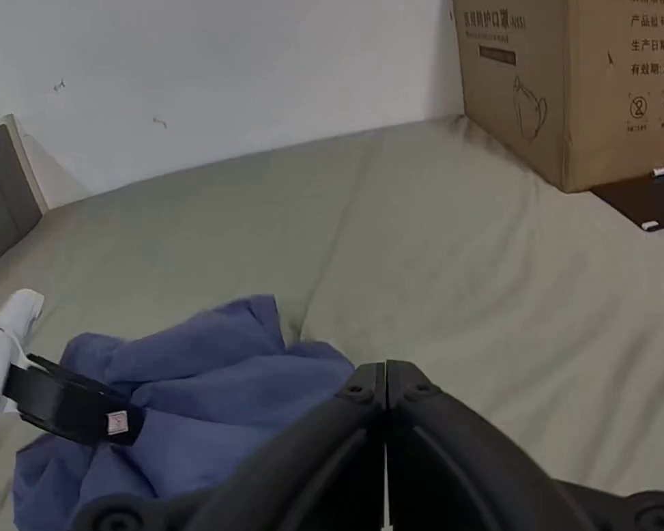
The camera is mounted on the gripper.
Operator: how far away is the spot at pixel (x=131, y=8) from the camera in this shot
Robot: The camera's distance to the spot at pixel (x=131, y=8) comes out to 869 mm.
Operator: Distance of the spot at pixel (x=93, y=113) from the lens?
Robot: The range from the camera to the spot at pixel (x=93, y=113) is 1041 mm.
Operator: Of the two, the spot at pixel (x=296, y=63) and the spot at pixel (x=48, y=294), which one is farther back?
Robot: In terms of distance to the camera, between the spot at pixel (x=296, y=63) and the spot at pixel (x=48, y=294) the larger belongs to the spot at pixel (x=296, y=63).
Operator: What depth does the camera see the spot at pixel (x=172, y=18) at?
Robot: Relative to the camera, the spot at pixel (x=172, y=18) sits at a depth of 897 mm.
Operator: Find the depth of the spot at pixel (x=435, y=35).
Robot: Relative to the camera, the spot at pixel (x=435, y=35) sits at a depth of 937 mm.
